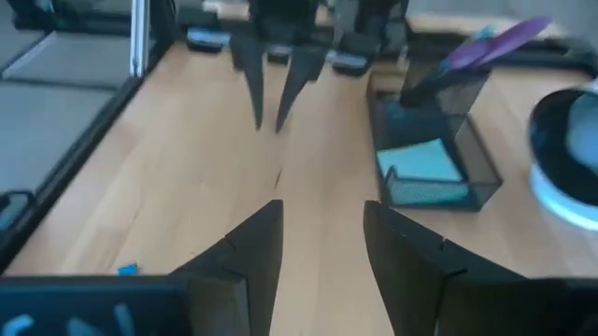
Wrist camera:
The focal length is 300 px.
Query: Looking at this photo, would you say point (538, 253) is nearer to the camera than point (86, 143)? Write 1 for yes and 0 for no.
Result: 1
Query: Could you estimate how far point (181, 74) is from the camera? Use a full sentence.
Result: Looking through the camera, point (181, 74) is about 48.7 centimetres away.
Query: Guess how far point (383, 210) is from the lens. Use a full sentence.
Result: In this image, the depth of point (383, 210) is roughly 9.1 centimetres.
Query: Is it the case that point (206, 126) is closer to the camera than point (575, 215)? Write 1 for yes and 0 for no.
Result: 0
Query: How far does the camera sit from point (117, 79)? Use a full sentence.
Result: Looking through the camera, point (117, 79) is about 46.9 centimetres away.
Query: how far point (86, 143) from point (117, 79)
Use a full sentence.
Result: The straight-line distance between point (86, 143) and point (117, 79) is 14.4 centimetres.
